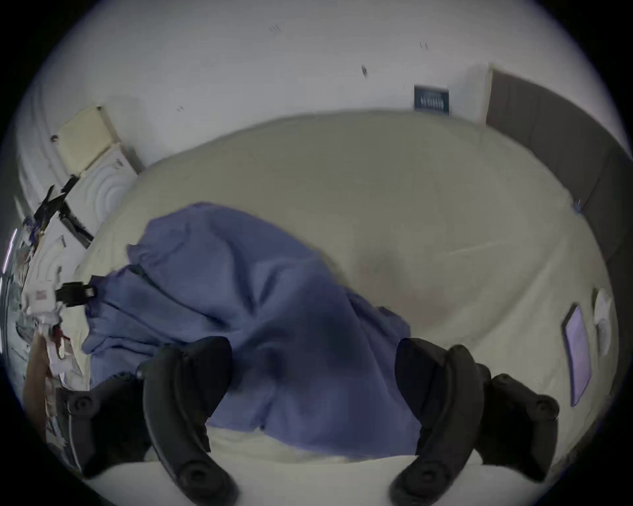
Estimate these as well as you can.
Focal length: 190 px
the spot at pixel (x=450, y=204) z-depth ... 220 mm
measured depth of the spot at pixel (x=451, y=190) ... 235 mm
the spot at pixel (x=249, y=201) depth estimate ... 302 mm
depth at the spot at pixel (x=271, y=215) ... 268 mm
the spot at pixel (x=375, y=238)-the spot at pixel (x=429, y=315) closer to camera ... the spot at pixel (x=429, y=315)
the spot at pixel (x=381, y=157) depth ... 315 mm
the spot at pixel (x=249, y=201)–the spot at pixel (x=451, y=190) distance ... 334 mm
